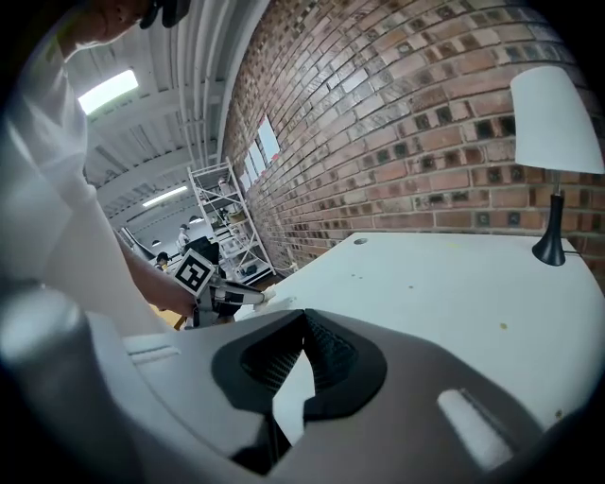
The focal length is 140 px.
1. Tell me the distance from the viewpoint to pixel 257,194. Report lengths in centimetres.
About 151.8 centimetres.
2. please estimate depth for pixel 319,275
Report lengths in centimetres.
About 42.5 centimetres.
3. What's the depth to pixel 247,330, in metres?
About 0.071 metres.
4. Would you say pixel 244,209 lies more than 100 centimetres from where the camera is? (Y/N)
Y.
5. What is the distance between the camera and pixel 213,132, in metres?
About 2.154 metres.
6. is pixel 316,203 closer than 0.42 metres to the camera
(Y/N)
N.
